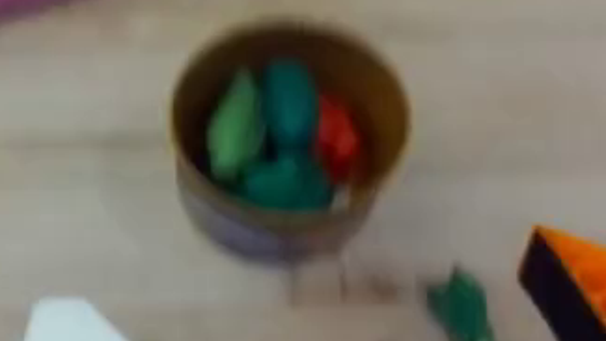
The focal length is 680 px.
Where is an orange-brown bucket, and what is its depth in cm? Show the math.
Pixel: (261, 233)
Edges: (289, 21), (289, 259)
Span in the image = 259 - 21 = 238 px
Actual span ~ 15.1 cm
Depth = focal length * actual span / span in the image = 680 * 15.1 / 238 = 43.1 cm
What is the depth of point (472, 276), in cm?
45.7
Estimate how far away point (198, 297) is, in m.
0.452
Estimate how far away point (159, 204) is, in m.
0.482
